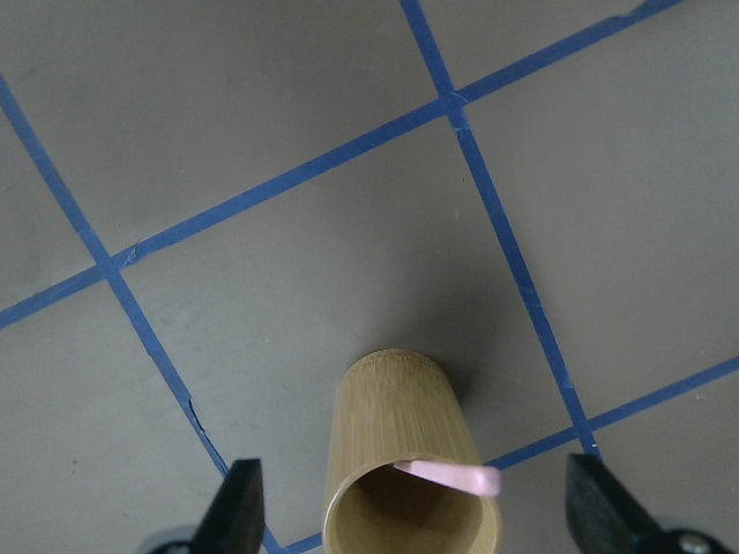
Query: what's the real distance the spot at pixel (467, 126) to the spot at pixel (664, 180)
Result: 0.13 m.
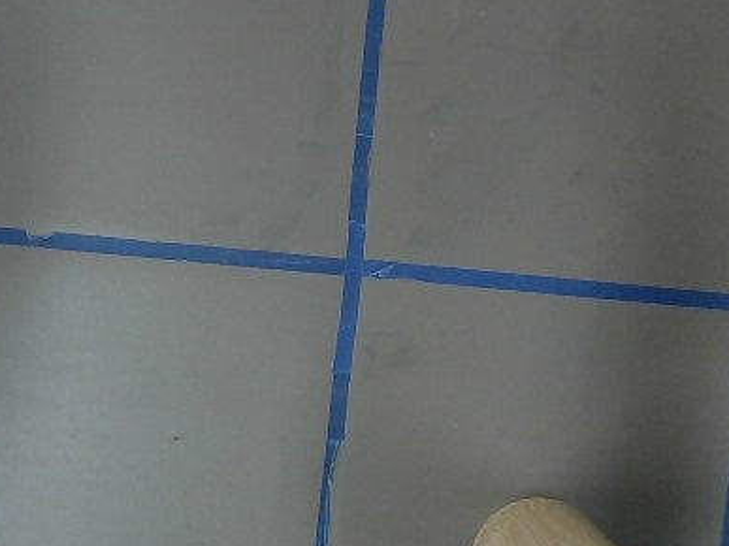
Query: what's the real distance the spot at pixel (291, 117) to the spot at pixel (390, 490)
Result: 0.22 m.
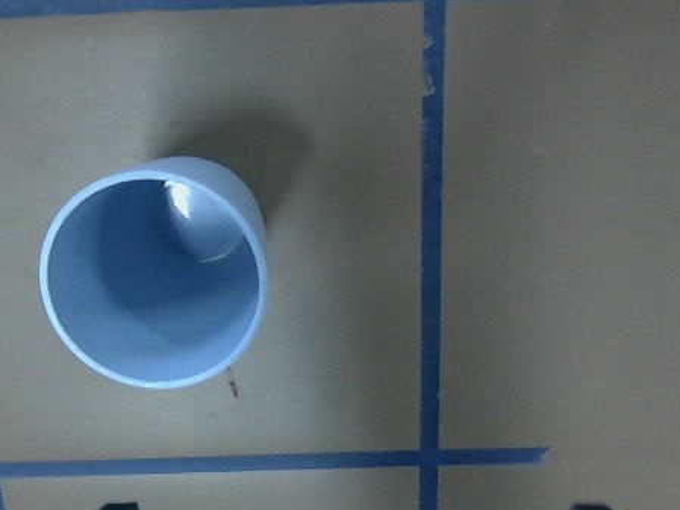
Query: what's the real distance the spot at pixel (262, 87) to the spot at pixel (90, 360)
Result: 0.15 m.
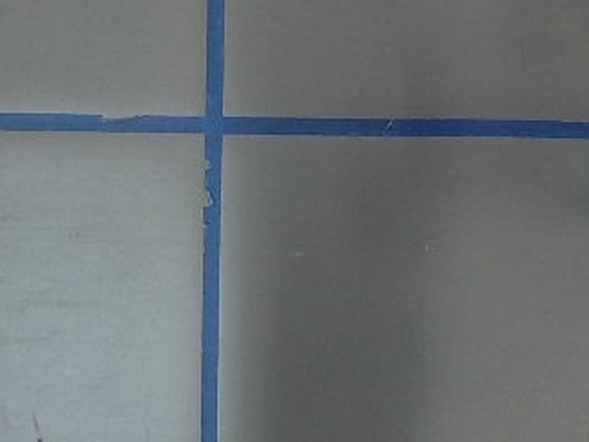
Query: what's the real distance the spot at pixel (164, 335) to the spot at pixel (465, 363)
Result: 0.18 m.
